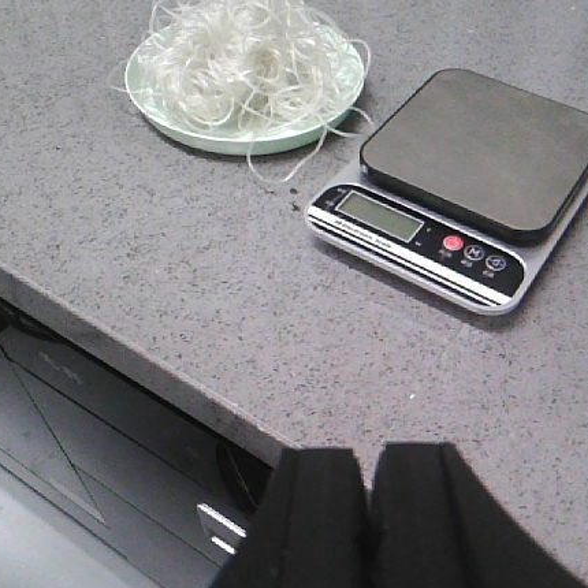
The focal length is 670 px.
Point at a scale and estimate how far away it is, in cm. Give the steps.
Pixel: (458, 198)
Endpoints: (372, 135), (563, 230)
Size in pixels = √((563 − 372)² + (230 − 135)²) = 213 px
Actual size ≈ 14.1 cm
Distance = focal length × actual size / size in pixels = 670 × 14.1 / 213 = 44.4 cm
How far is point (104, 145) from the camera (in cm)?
49.5
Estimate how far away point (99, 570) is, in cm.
111.1
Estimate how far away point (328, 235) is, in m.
0.418
